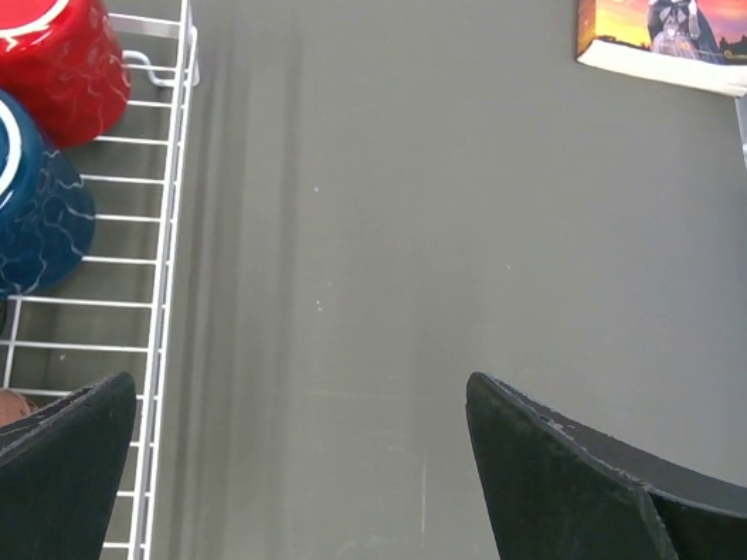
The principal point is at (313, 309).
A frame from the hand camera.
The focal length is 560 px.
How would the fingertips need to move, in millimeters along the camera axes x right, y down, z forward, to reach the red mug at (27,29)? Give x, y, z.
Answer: -132, -153, 112
